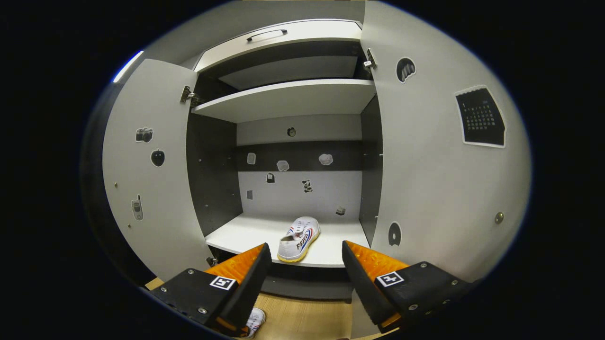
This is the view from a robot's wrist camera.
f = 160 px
**Question:** Depth to the spot at pixel (275, 228), please.
**Answer:** The distance from the camera to the spot at pixel (275, 228) is 0.504 m.

**Question:** Check which of the spot at pixel (282, 240) and the spot at pixel (321, 159) is farther from the camera.
**Answer:** Given the spot at pixel (282, 240) and the spot at pixel (321, 159), the farther one from the lens is the spot at pixel (321, 159).

**Question:** Tell me the distance between the camera and the spot at pixel (209, 203).
**Answer:** The range from the camera to the spot at pixel (209, 203) is 0.438 m.

**Question:** Next: depth of the spot at pixel (413, 114) minus depth of the spot at pixel (239, 272).
**Answer:** Relative to the camera, the spot at pixel (413, 114) is deeper than the spot at pixel (239, 272) by 0.056 m.

**Question:** What is the distance between the spot at pixel (239, 272) and the spot at pixel (413, 114), measured point to point?
**Answer:** From the spot at pixel (239, 272) to the spot at pixel (413, 114) it is 0.261 m.

**Question:** Roughly how far is the spot at pixel (209, 203) from the spot at pixel (275, 228) in the actual scene?
**Answer:** A straight line from the spot at pixel (209, 203) to the spot at pixel (275, 228) would be 0.256 m long.

**Question:** distance from camera to the spot at pixel (213, 98)?
**Answer:** The depth at the spot at pixel (213, 98) is 0.426 m.

